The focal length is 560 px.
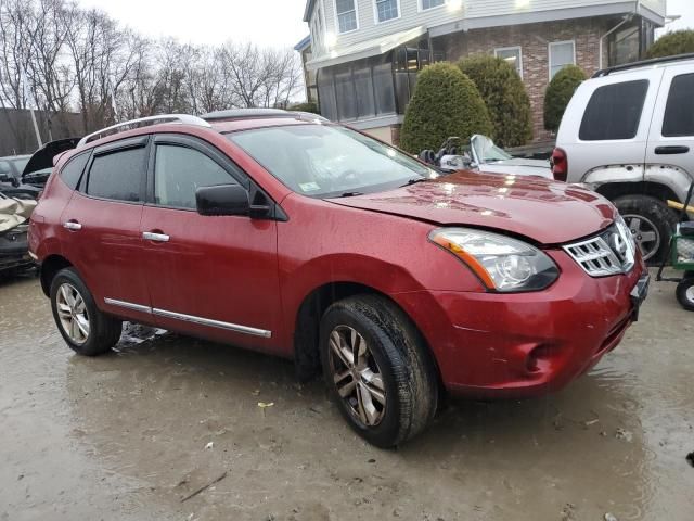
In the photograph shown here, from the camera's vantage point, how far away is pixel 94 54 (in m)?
36.2

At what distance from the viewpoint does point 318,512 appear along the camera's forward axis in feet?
8.04

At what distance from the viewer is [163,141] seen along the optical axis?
3736 millimetres

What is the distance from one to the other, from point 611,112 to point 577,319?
156 inches

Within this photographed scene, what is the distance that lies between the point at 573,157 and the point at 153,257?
4.22 m

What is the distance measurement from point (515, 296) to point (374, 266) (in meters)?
0.64

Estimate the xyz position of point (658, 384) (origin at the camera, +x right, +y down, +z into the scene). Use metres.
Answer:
(1.81, 0.72, 3.28)

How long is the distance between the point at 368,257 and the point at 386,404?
695 millimetres

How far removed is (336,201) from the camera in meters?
2.92

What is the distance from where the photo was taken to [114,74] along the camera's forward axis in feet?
123

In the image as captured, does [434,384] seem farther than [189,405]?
No

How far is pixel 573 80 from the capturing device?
17.1 m

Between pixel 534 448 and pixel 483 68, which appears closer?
pixel 534 448

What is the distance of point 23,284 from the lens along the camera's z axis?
25.8 feet

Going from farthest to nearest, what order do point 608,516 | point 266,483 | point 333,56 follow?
point 333,56 → point 266,483 → point 608,516

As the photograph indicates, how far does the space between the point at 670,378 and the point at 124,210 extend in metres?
3.65

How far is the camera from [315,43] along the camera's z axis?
29.5 meters

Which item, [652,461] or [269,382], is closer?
[652,461]

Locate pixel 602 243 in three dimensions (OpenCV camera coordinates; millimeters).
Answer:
(1186, -78, 2623)

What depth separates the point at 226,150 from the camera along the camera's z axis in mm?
3295

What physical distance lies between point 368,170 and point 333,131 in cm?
58

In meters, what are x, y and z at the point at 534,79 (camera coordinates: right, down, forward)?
(6.24, -6.02, 18.83)

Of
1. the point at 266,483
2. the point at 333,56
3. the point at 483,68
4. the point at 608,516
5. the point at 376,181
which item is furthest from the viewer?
the point at 333,56
